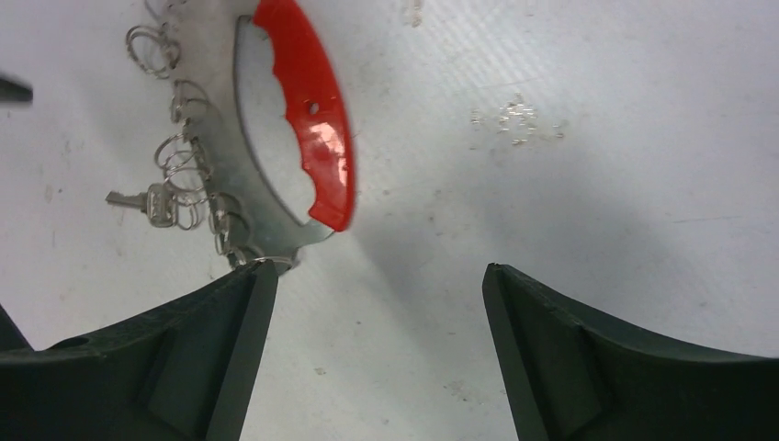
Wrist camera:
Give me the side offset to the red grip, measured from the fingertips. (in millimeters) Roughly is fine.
29 left

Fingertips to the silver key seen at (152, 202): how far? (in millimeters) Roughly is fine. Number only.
158

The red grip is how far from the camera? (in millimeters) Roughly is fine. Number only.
187

